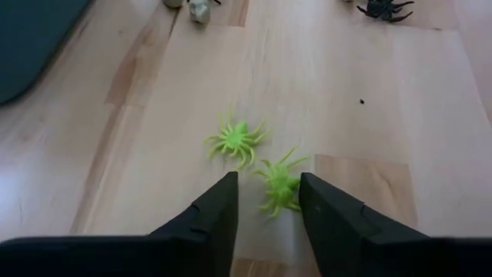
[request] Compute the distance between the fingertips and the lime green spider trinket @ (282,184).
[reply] 0.019 m
